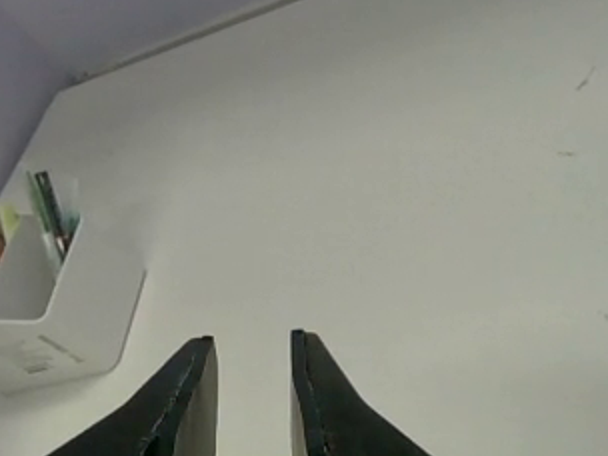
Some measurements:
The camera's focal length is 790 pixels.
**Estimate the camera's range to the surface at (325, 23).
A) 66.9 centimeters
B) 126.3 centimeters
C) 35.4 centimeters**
A

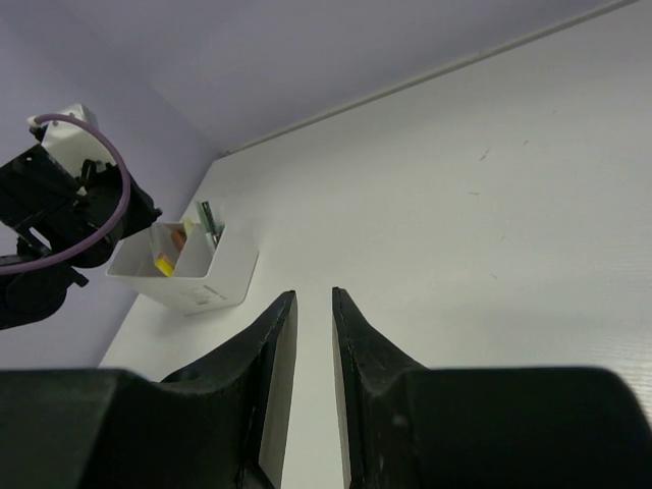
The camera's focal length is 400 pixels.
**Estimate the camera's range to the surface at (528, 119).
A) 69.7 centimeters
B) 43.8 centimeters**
B

